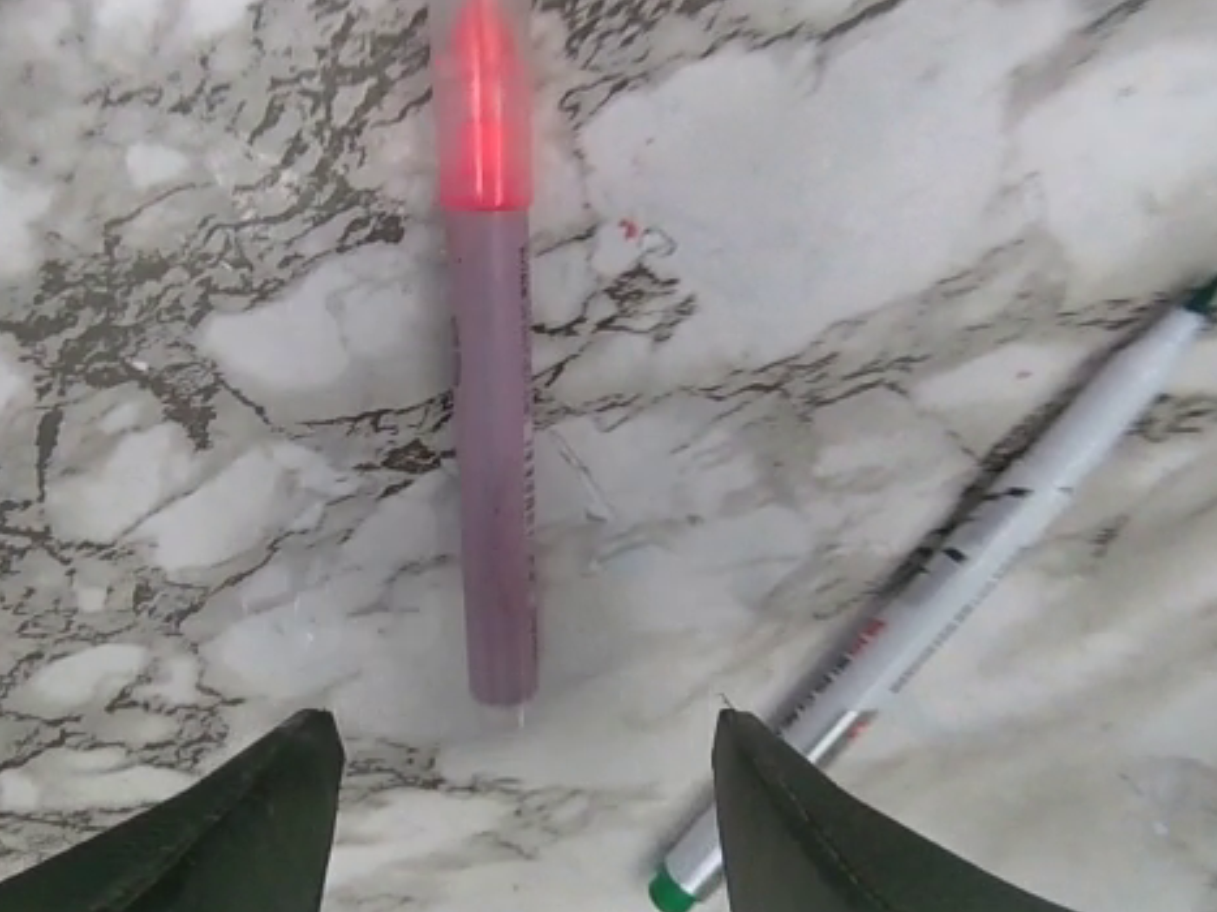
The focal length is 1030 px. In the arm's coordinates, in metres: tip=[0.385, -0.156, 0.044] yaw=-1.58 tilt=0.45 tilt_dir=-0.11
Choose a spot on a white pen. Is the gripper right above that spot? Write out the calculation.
White pen: at (1030, 493)
Where the gripper would land: (526, 666)
Error right in the image ≈ 0.076 m
Error up in the image ≈ 0.031 m
Image right, in the arm's axes = (cos(yaw), sin(yaw)) = (cos(-1.58), sin(-1.58)) = (-0.009, -1.000)
Image up, in the arm's axes = (-sin(yaw), cos(yaw)) = (1.000, -0.009)
Move = error right × image right + error up × image up = 0.076 × (-0.009, -1.000) + 0.031 × (1.000, -0.009) = (0.030, -0.076) m
Goal = tip + move = (0.385, -0.156) + (0.030, -0.076) = (0.415, -0.232) m
Distance to move = √(0.030² + (-0.076)²) = 0.082 m
Lined up (within 0.02 m)? 0.082 ≥ 0.02, so no
